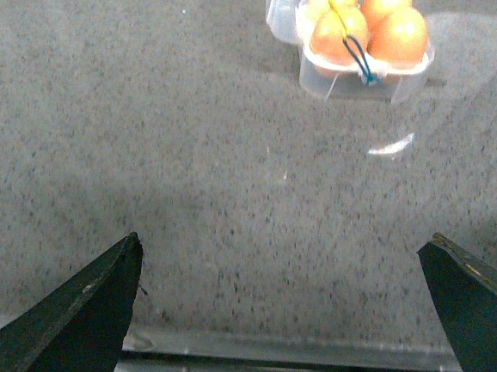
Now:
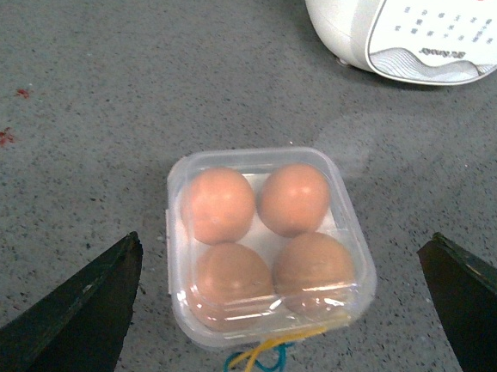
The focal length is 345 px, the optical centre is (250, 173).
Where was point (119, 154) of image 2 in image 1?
[255, 6]
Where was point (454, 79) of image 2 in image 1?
out of view
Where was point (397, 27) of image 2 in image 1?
out of view
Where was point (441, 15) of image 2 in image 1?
out of view
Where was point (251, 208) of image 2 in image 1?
[354, 2]
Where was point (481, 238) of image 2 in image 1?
out of view
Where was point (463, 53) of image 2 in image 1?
out of view
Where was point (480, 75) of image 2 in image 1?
out of view
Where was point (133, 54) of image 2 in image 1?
out of view
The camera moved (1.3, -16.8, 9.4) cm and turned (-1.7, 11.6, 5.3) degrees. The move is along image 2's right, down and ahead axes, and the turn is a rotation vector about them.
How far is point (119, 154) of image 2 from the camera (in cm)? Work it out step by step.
Same point in image 1: (255, 6)
Lens distortion: small
With the camera's turn undone = (255, 6) rotated by (1.7, -11.6, -5.3) degrees = (167, -7)
Disparity in y = -7 - 154 = -161 px
Pixels from centre = -7 - 173 = -180 px
Depth = (focal length · move down - pixels from centre · move ahead) / disparity = (345 · (-16.8) - (-180) · 9.4) / (-161) = (-5796 - (-1692)) / (-161) = -4104 / (-161) = 25.5 cm
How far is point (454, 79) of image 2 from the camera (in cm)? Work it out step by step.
Same point in image 1: out of view, so can't triangulate
Estimated depth ≈ 33.8 cm
